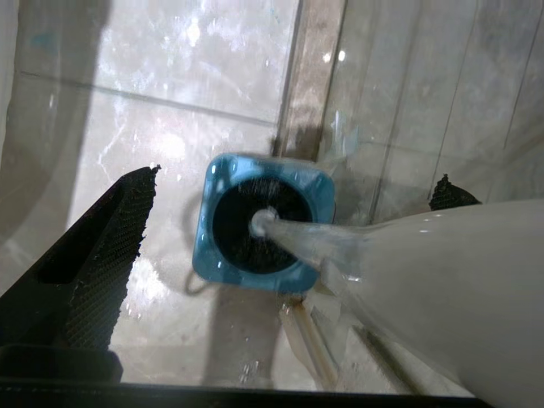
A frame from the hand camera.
> What's the distance to the spot at pixel 110,116 from the camera position? Give it in m.
0.424
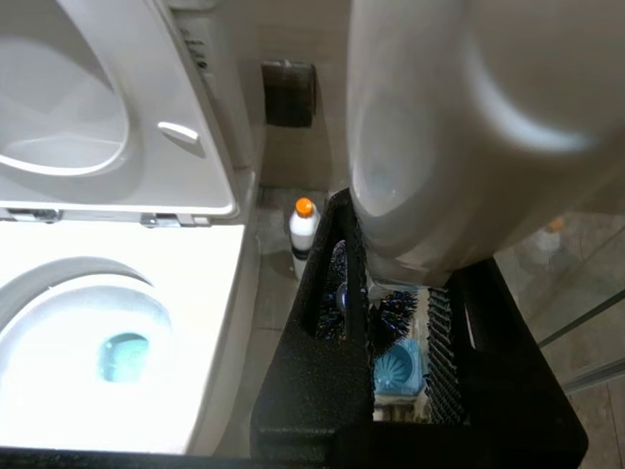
> What's the distance to the spot at pixel 273,119 from the camera position? Give it in m.
0.898
